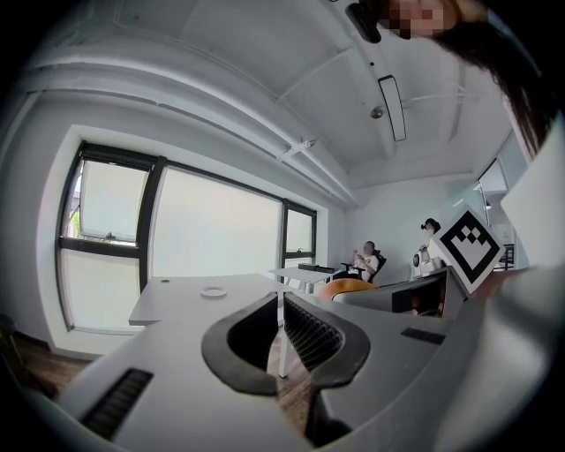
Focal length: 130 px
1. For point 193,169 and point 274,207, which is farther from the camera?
Point 274,207
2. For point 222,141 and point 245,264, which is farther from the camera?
Point 245,264
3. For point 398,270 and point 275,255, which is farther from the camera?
Point 398,270
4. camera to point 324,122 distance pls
6.5 ft
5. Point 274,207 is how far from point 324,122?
6.0 ft
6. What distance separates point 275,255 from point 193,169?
4.9 ft
